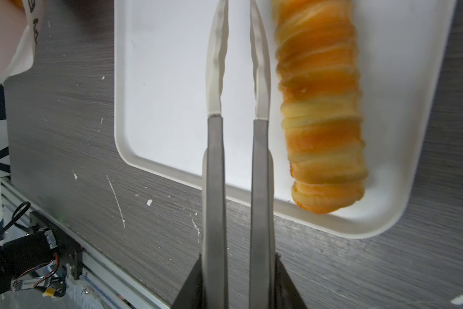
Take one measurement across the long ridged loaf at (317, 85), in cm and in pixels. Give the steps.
Physical size ≈ 4.8 cm
Opposite edges: (279, 89), (359, 81)
Size in pixels = √((359 − 279)² + (89 − 81)²) = 80 px
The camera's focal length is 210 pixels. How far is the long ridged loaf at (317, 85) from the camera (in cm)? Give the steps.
Distance from the camera = focal length × physical size ÷ size in pixels = 210 × 4.8 ÷ 80 = 12.6 cm
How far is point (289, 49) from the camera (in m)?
0.134
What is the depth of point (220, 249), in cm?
7.0
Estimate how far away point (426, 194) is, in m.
0.135
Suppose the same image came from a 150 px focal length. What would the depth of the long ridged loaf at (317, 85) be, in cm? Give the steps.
Distance from the camera = focal length × physical size ÷ size in pixels = 150 × 4.8 ÷ 80 = 9.0 cm
